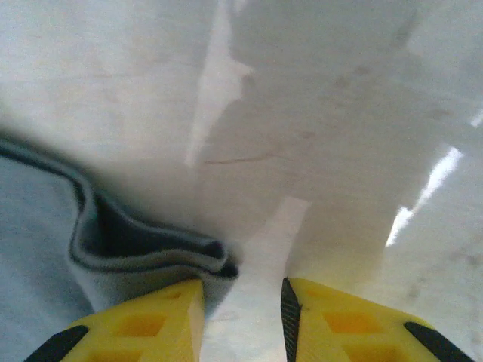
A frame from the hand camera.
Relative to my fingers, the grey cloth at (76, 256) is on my left.
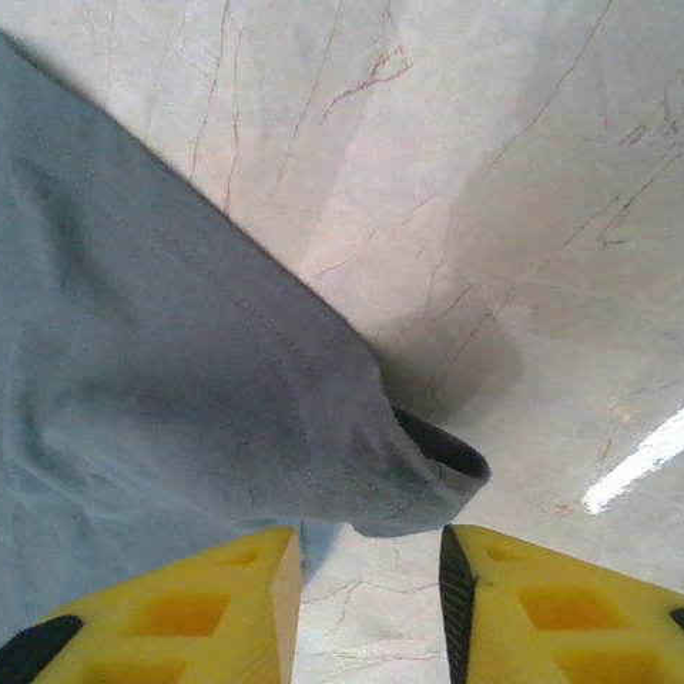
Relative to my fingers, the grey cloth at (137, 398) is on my left.
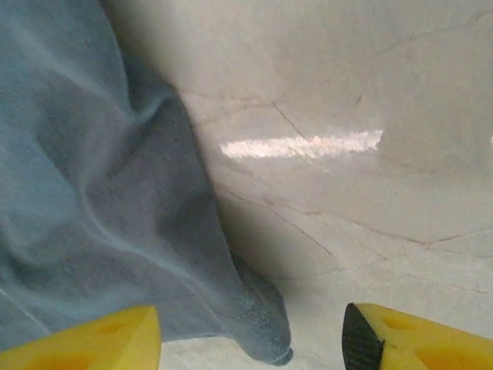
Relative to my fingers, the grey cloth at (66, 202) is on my left.
